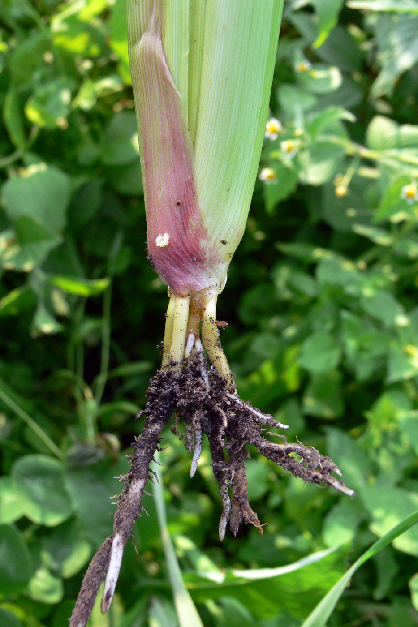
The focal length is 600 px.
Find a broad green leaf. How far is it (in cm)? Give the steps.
Pixel: (95, 497)
Endpoints: (93, 547), (97, 464)
Apparent span = √((97 − 93)² + (547 − 464)²) = 83 px
Real span ≈ 2.8 cm
Distance = focal length × real span ÷ apparent span = 600 × 2.8 ÷ 83 = 20.2 cm
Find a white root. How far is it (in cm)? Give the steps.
Pixel: (118, 554)
Endpoints: (101, 613), (138, 480)
Apparent span = √((138 − 101)² + (613 − 480)²) = 138 px
Real span ≈ 2.9 cm
Distance = focal length × real span ÷ apparent span = 600 × 2.9 ÷ 138 = 12.6 cm
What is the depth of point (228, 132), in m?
0.140
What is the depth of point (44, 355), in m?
0.279
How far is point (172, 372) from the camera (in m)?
0.147
